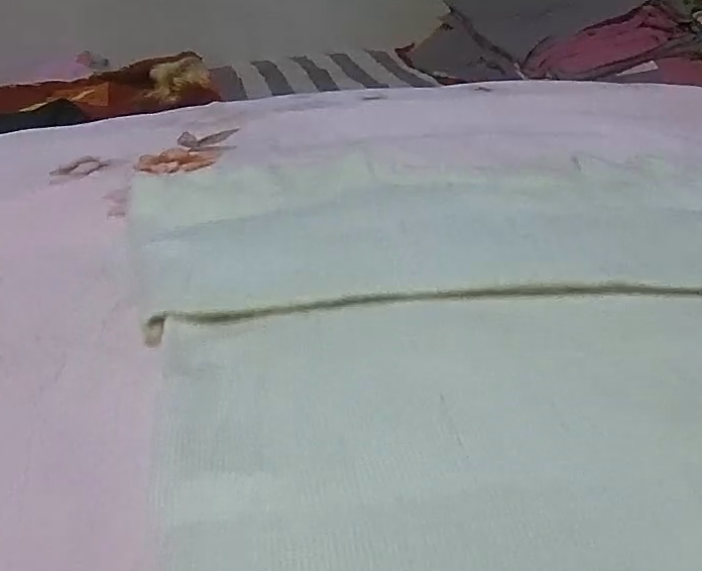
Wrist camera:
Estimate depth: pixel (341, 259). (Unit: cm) 35.6cm.
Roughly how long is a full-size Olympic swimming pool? An Olympic swimming pool is 50 metres long.
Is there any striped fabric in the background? Yes, there is.
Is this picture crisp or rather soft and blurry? Rather soft and blurry
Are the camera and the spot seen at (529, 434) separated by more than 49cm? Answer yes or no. No.
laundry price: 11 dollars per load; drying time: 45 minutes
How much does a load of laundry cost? 11 dollars per load
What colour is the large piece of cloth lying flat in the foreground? Pale green
